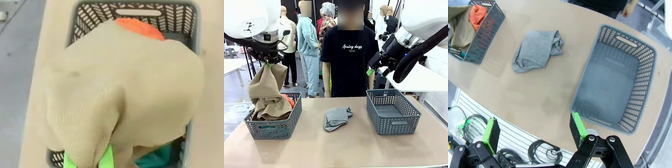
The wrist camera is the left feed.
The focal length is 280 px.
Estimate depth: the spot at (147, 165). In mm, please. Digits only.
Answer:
489
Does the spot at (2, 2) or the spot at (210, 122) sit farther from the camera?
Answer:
spot at (2, 2)
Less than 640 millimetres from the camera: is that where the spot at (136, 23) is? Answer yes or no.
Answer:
yes
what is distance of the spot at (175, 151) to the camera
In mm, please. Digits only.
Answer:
497
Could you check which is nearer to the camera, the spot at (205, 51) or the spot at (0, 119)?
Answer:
spot at (205, 51)
